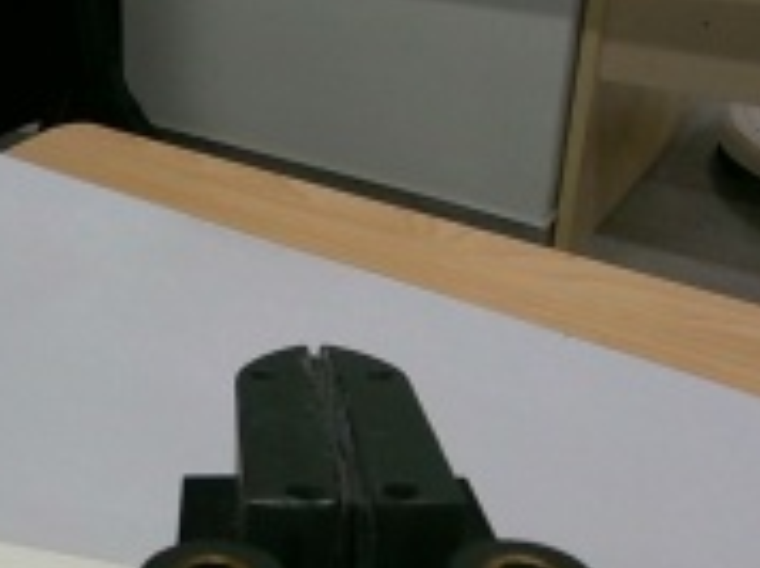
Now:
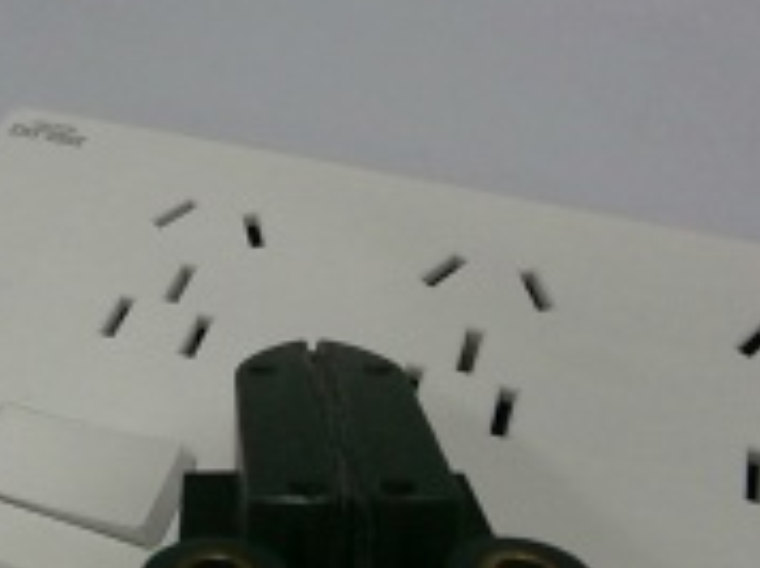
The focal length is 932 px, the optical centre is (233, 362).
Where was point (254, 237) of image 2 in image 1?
out of view
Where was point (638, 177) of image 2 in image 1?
hidden
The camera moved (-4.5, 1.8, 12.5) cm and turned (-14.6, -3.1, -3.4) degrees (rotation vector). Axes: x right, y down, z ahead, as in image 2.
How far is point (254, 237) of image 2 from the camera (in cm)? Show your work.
Match in image 1: out of view, so can't triangulate
Estimated depth ≈ 15.0 cm
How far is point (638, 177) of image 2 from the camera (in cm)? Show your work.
Match in image 1: hidden, so can't triangulate
Estimated depth ≈ 18.6 cm
